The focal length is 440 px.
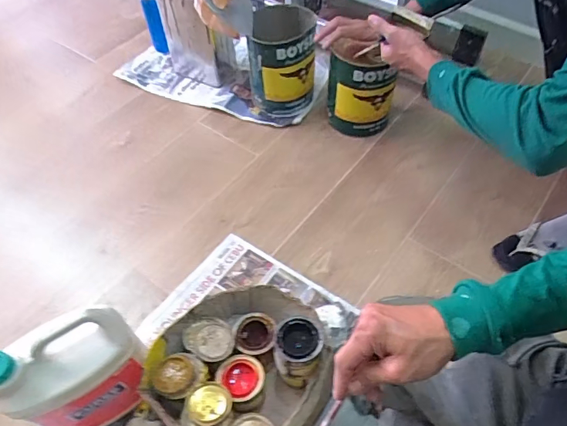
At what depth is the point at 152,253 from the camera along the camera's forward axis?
0.920 meters

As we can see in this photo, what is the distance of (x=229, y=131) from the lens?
3.789 feet

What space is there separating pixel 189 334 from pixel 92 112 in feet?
2.185

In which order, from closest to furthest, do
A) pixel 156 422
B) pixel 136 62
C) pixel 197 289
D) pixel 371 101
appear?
pixel 156 422
pixel 197 289
pixel 371 101
pixel 136 62

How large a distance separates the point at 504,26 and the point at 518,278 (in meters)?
1.040

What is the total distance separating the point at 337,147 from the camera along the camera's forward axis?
1093 millimetres

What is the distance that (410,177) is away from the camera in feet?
3.392

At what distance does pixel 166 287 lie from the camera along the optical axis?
0.879m

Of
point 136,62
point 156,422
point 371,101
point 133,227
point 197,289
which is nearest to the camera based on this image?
point 156,422

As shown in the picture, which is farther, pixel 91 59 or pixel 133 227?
pixel 91 59

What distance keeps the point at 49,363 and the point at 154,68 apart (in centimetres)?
96.4

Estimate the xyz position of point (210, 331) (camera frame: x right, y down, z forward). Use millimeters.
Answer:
(-117, 194, 707)

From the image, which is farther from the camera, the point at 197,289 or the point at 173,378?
the point at 197,289

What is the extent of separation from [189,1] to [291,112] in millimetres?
347

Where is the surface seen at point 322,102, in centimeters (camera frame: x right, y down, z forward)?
(10.5, -29.0, 119.9)

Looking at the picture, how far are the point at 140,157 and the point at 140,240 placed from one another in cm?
24.4

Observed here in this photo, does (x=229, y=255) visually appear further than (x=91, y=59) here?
No

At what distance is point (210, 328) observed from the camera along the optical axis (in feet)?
2.324

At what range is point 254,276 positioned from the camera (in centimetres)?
88.1

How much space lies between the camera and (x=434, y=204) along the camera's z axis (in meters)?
0.985

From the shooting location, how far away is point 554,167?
0.556 metres

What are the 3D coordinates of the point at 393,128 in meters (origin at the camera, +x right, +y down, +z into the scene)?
(0.282, -0.210, 1.126)

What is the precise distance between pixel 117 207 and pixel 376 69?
647 millimetres
